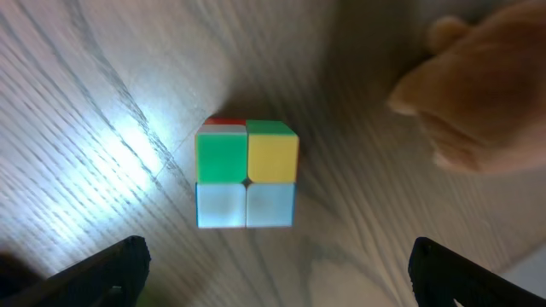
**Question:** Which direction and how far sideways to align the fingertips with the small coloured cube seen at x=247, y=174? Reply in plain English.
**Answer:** About 1.3 centimetres to the left.

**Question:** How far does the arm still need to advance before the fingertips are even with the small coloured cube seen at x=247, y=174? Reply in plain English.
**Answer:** Approx. 4.8 centimetres.

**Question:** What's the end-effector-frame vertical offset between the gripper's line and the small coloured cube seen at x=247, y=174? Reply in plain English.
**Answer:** Roughly 0.3 centimetres up.

